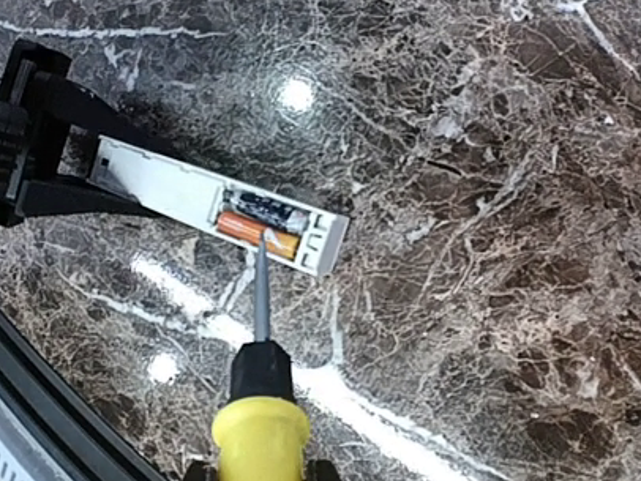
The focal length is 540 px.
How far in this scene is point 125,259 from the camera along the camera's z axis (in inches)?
12.04

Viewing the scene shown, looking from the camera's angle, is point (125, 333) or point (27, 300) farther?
point (27, 300)

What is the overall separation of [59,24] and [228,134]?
0.590 feet

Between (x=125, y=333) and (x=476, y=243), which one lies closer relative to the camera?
(x=476, y=243)

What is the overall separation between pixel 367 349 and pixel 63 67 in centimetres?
22.4

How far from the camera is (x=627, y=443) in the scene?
0.21 meters

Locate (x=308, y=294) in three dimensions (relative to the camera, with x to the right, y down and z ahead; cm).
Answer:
(-0.6, 2.6, 26.7)

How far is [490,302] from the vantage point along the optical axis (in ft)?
0.78

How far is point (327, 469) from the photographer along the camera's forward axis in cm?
8.7

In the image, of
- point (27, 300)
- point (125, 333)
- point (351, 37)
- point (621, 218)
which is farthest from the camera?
point (27, 300)

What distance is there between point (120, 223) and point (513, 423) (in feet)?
0.80

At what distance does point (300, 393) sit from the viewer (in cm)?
26.5

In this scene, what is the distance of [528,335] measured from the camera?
23.1 cm

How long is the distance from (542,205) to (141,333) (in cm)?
22.6

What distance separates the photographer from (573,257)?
22.5 cm

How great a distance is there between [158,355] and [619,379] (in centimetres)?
24.1

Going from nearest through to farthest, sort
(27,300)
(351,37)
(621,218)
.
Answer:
(621,218) < (351,37) < (27,300)

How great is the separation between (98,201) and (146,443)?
0.15 meters

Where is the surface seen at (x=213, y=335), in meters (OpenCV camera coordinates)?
(-0.056, 0.051, 0.284)

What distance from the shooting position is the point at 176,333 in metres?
0.29

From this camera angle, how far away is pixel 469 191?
0.796 ft

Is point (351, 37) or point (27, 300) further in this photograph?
point (27, 300)

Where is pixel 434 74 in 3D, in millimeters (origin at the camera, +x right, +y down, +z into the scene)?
(56, -79, 249)
